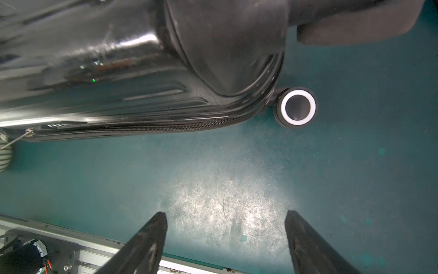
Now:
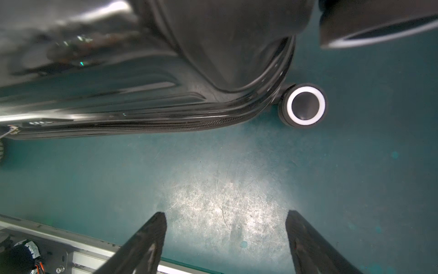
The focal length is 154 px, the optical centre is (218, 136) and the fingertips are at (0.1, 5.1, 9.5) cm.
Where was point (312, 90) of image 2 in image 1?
[303, 93]
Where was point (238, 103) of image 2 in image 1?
[236, 105]
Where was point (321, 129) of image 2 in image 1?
[314, 129]
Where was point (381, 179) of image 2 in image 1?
[370, 174]
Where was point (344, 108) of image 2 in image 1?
[335, 109]
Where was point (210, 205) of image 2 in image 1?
[211, 202]
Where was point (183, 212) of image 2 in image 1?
[185, 209]
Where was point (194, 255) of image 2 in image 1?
[196, 250]
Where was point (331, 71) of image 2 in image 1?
[322, 75]
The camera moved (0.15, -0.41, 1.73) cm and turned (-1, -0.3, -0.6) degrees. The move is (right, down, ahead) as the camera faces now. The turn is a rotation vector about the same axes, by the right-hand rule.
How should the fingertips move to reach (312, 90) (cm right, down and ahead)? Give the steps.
Same point in image 1: (303, 93)
Lens distortion: small
With the camera's turn undone = (303, 93) rotated by (1, 0.3, 0.6) degrees = (305, 91)
Disparity in x = 305 - 312 = -7 px, too small to triangulate
Depth ≈ 19.8 cm
Right of the camera ≈ 12.0 cm
Down from the camera ≈ -5.5 cm
From the fingertips = (right, down, depth) - fingertips = (12.0, -5.5, 19.8) - (0.1, 5.1, 9.5) = (11.9, -10.6, 10.3) cm
Is that point where the fingertips would close? no
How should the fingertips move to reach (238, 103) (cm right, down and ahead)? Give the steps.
Same point in image 1: (236, 105)
Lens distortion: small
With the camera's turn undone = (236, 105) rotated by (1, 0.3, 0.6) degrees = (237, 102)
Disparity in x = 237 - 238 = -1 px, too small to triangulate
Depth ≈ 14.2 cm
Right of the camera ≈ 1.8 cm
Down from the camera ≈ -2.8 cm
From the fingertips = (right, down, depth) - fingertips = (1.8, -2.8, 14.2) - (0.1, 5.1, 9.5) = (1.7, -7.9, 4.7) cm
Is that point where the fingertips would close? no
